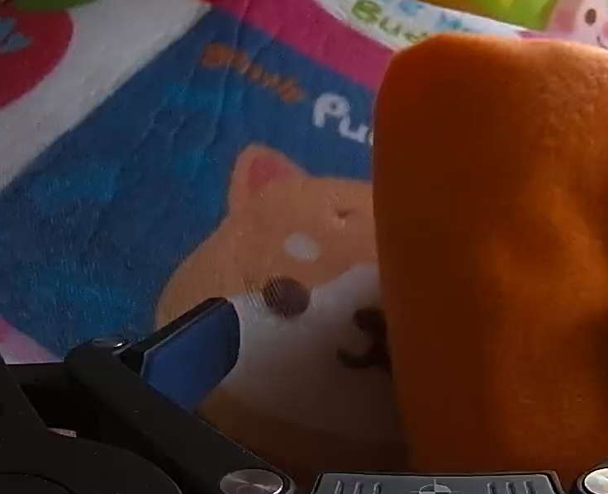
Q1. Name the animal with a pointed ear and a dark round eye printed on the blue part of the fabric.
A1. A cartoon dog

Q2. Could you work out the distance between the colourful cartoon blanket at x=101, y=106 and the spot at pixel x=69, y=301? (in cm)
A2. 9.5 centimeters.

Q3. Hey, which is nearer the camera, the spot at pixel x=69, y=301 or the colourful cartoon blanket at x=101, y=106?
A3. The spot at pixel x=69, y=301.

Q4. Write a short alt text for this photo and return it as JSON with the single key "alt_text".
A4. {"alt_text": "A robot gripper near a plain orange object, with a colourful fabric showing a cartoon dog behind it."}

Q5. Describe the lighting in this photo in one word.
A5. Dim

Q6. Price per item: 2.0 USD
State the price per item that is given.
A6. 2.0 USD

